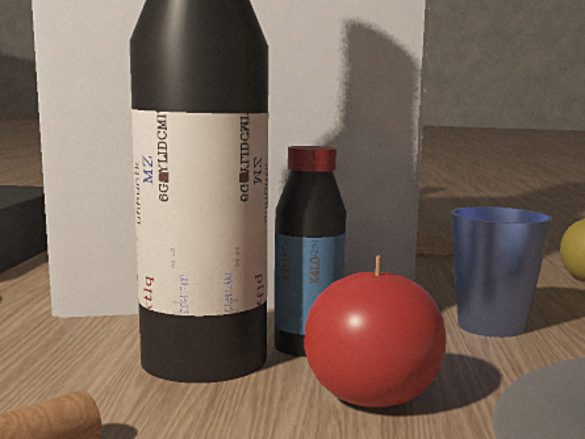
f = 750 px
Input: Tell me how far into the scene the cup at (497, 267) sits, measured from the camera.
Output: around 0.491 meters
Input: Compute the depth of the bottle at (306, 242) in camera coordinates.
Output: around 0.451 meters
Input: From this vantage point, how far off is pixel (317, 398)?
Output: around 0.400 meters
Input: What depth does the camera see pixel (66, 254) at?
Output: around 0.532 meters
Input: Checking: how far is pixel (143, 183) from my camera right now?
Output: around 0.414 meters
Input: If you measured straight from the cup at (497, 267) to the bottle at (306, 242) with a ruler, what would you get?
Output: around 0.136 meters
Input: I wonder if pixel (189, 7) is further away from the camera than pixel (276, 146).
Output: no
